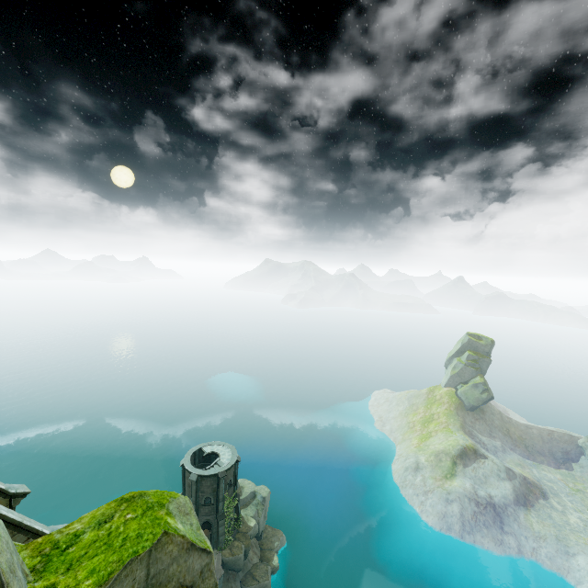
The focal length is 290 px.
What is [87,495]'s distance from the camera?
58.3 meters

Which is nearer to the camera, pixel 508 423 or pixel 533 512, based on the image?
pixel 533 512

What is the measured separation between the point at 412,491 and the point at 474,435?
21.1 m

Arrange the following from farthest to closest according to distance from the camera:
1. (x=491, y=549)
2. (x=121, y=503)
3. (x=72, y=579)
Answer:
(x=491, y=549) > (x=121, y=503) > (x=72, y=579)

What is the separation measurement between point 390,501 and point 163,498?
6443 cm

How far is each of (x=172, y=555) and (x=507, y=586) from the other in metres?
59.4

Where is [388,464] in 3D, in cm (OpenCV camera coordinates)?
(2074, 3753, 6475)

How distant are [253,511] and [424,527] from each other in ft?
92.5

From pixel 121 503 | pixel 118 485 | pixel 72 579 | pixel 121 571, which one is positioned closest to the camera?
pixel 72 579

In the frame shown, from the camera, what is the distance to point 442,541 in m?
45.6

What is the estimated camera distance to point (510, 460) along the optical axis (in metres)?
60.2

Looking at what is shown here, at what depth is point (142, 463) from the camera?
240 ft

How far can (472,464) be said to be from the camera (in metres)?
54.0

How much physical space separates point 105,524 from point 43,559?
64 cm

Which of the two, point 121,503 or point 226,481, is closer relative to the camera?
point 121,503

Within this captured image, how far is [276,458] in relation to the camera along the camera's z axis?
73125mm

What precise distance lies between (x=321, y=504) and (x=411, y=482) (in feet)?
57.5

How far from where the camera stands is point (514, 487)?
50406 mm

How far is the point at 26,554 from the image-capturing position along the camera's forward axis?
3441 mm

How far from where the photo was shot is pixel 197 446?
40.8 metres

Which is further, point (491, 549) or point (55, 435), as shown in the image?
point (55, 435)

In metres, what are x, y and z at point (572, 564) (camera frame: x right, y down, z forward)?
(38.71, 37.56, 40.81)

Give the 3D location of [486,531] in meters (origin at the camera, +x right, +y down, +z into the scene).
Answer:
(29.77, 36.73, 45.47)
